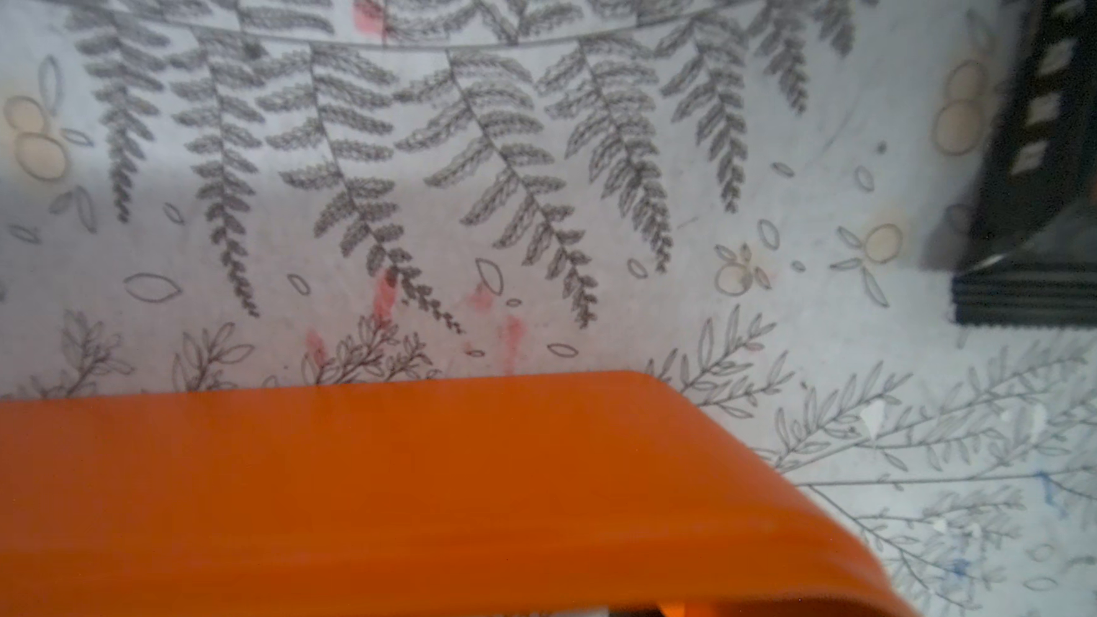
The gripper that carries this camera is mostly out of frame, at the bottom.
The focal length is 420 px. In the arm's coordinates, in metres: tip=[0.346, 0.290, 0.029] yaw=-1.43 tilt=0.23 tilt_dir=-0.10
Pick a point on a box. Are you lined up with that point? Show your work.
Box: pixel (365, 501)
Where the gripper would land: (503, 564)
Error right in the picture ≈ -0.019 m
Error up in the picture ≈ 0.044 m
Picture right, in the arm's axes = (cos(yaw), sin(yaw)) = (cos(-1.43), sin(-1.43)) = (0.140, -0.990)
Picture up, in the arm's axes = (-sin(yaw), cos(yaw)) = (0.990, 0.140)
Move = error right · picture right + error up · picture up = -0.019 · (0.140, -0.990) + 0.044 · (0.990, 0.140) = (0.041, 0.025) m
Target = tip + move = (0.346, 0.290) + (0.041, 0.025) = (0.387, 0.315) m
Distance to move = √(0.041² + 0.025²) = 0.048 m
Lined up (within 0.02 m)? 0.048 ≥ 0.02, so no
